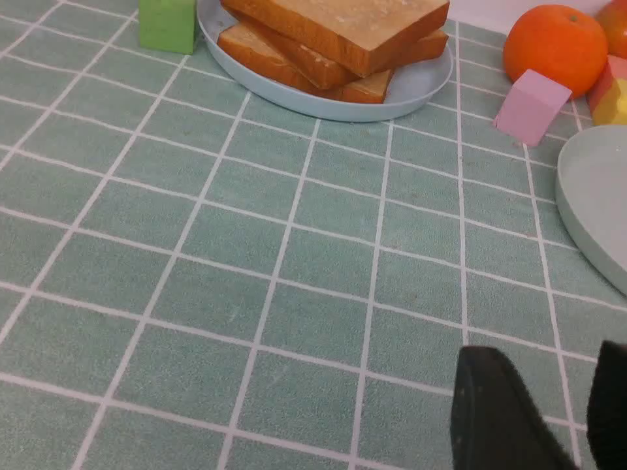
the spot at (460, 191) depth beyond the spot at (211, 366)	125 millimetres.
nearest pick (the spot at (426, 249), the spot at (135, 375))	The spot at (135, 375).
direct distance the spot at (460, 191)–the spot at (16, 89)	269 millimetres.
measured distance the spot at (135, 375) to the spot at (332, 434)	81 millimetres.
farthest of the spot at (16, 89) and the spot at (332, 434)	The spot at (16, 89).
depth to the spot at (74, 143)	320 millimetres.
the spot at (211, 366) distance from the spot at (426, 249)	139 millimetres.
